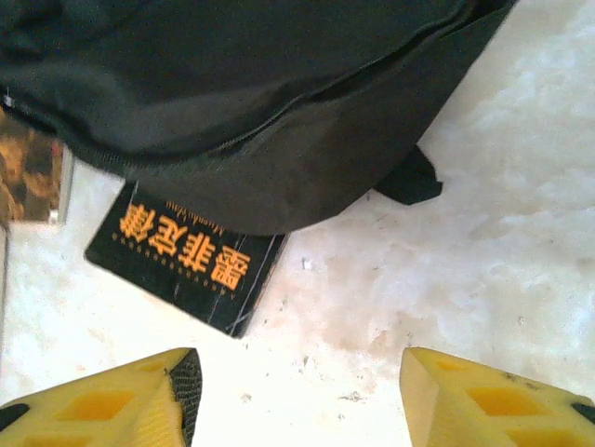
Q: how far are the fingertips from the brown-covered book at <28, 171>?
14.6 in

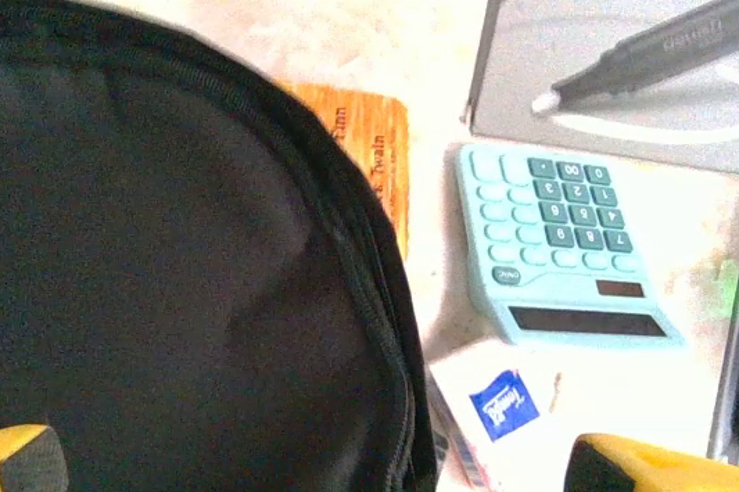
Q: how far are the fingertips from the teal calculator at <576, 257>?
11.5 in

